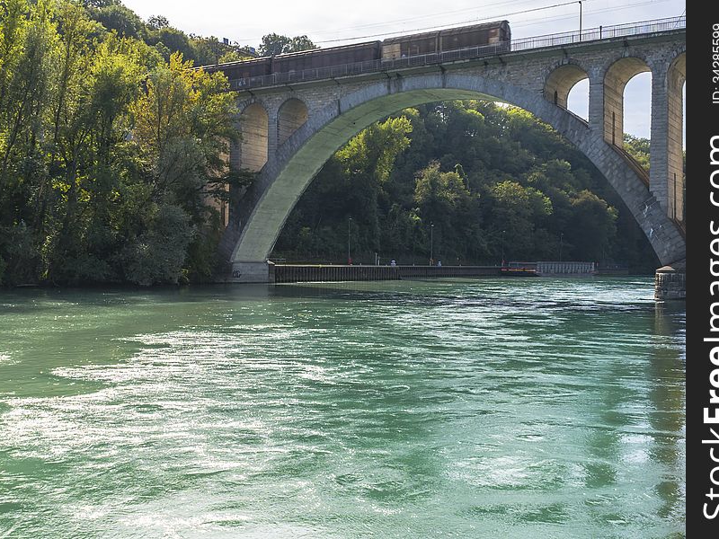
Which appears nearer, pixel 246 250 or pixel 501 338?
pixel 501 338

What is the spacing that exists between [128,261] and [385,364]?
27.7m

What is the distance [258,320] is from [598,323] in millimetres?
10158

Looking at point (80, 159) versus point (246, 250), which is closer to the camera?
point (80, 159)

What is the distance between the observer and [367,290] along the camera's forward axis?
4309cm

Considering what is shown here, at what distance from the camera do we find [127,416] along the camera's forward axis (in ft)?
30.3

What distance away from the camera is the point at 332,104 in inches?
1786

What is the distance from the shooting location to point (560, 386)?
11.7m

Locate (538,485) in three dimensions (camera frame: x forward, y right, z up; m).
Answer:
(6.72, 1.54, -1.86)

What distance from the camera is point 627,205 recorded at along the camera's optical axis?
3594 cm

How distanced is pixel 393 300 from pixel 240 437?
26.0 meters

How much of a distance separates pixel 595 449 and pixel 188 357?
28.1 feet

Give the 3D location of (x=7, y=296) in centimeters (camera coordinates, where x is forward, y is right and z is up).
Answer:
(2966, -1336, -104)

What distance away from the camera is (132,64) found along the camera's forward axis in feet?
130

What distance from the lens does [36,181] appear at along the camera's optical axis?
36090 millimetres

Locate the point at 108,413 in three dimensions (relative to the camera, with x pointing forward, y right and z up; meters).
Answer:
(9.34, -3.00, -1.72)

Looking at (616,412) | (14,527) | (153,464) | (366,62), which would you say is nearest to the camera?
(14,527)

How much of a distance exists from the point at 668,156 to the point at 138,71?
86.1ft

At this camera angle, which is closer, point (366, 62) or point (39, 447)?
point (39, 447)

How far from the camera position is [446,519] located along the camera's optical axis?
5.87 meters

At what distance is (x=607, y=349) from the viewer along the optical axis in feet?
54.5

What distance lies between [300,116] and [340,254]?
30649 mm

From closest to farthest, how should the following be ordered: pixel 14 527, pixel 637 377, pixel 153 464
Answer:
1. pixel 14 527
2. pixel 153 464
3. pixel 637 377
